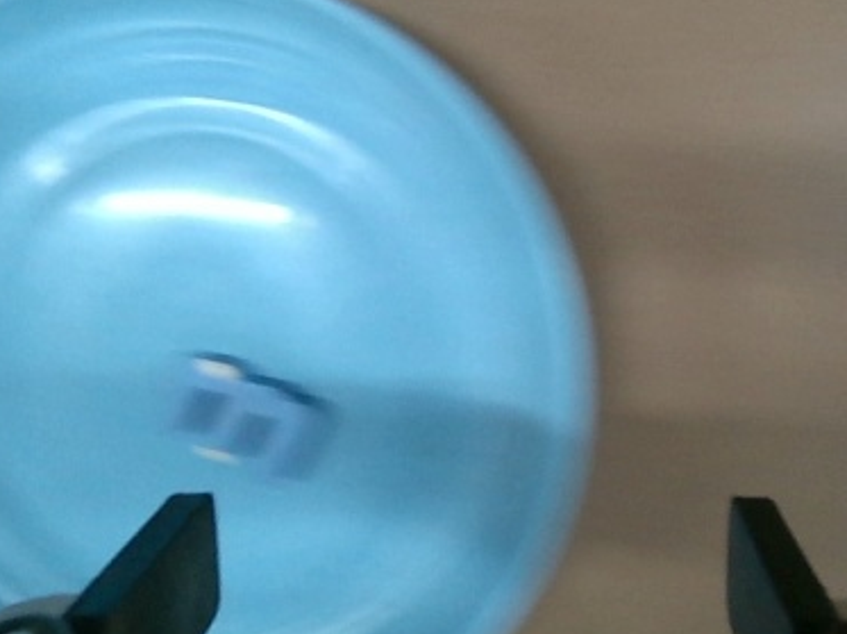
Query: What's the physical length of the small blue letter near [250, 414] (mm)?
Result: 38 mm.
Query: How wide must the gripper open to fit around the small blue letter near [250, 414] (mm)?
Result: 24 mm.
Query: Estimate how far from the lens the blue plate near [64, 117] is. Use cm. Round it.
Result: 22 cm.
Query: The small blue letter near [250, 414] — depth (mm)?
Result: 222 mm.
